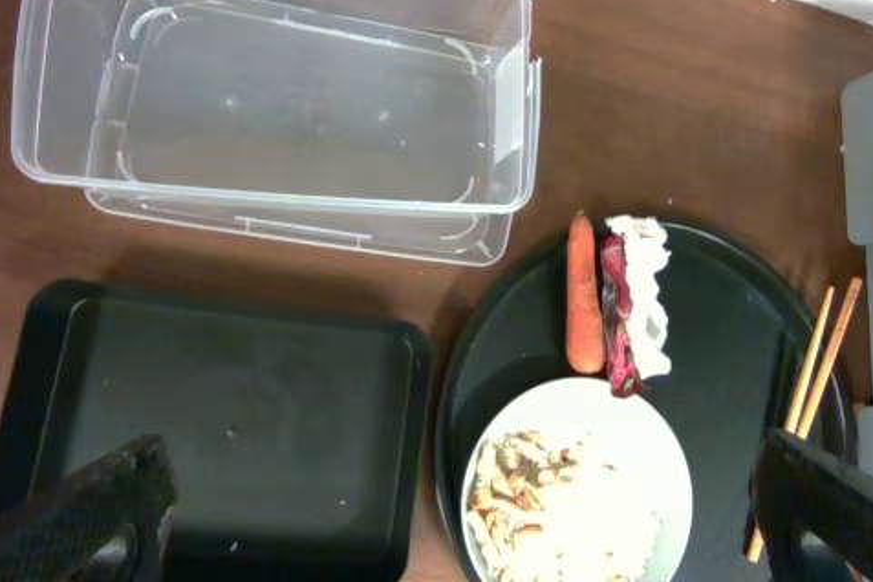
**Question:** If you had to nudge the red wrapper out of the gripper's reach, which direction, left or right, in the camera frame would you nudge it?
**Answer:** right

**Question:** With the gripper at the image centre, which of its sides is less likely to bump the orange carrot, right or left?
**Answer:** left

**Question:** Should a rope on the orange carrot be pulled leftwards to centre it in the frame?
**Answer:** yes

